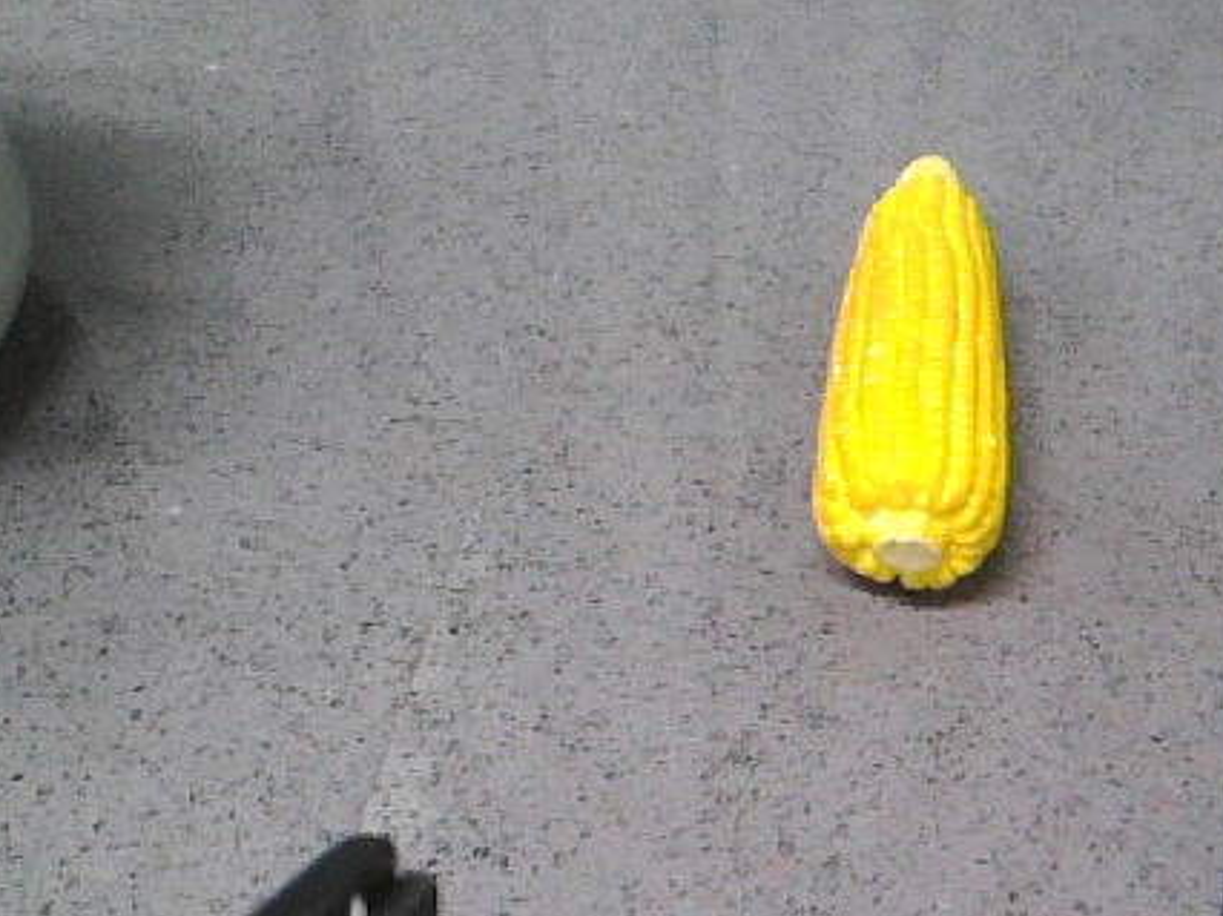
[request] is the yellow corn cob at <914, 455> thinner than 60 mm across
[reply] yes
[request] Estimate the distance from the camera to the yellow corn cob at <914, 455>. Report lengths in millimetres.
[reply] 357
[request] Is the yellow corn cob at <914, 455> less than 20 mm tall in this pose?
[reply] no
